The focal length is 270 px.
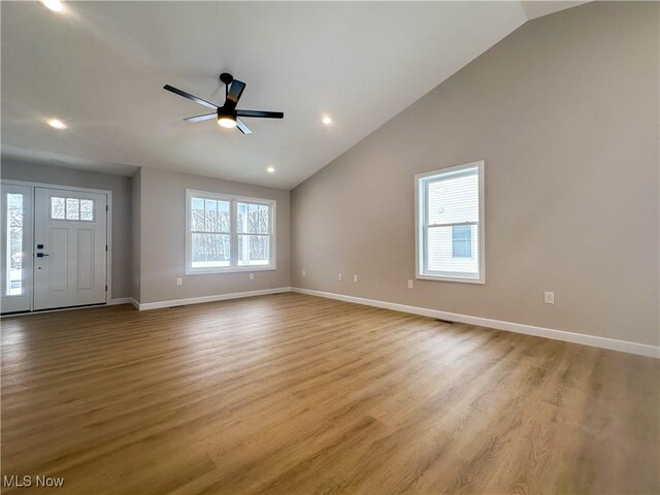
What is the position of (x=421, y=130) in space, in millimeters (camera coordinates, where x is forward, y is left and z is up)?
(4414, -1467, 1882)

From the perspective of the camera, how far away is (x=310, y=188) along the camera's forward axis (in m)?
6.45

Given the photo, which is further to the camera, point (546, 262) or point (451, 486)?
point (546, 262)

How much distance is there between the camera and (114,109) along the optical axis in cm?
363

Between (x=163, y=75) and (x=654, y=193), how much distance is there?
5.41 meters

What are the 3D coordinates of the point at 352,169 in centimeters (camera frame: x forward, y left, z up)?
(551, -45, 156)

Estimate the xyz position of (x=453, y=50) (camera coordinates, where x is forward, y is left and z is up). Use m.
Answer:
(3.62, -1.63, 2.60)

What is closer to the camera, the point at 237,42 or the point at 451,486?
the point at 451,486

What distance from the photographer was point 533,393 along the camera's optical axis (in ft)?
6.75

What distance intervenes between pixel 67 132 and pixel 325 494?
5.40m

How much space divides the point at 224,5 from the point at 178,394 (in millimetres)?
3478

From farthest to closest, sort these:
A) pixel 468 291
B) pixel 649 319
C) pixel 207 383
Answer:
1. pixel 468 291
2. pixel 649 319
3. pixel 207 383

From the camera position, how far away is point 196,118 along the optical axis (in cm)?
311

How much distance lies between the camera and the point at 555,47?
323 centimetres

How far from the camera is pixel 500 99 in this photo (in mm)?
3631

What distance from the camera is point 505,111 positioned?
11.8 ft

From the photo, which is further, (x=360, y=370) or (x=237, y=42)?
(x=237, y=42)

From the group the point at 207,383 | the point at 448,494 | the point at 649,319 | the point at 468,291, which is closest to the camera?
the point at 448,494

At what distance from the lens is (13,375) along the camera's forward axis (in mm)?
2391

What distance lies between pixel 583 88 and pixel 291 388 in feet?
14.3

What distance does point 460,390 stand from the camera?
2109 mm

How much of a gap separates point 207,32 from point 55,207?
459 cm

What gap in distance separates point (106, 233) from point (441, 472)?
6.68 m
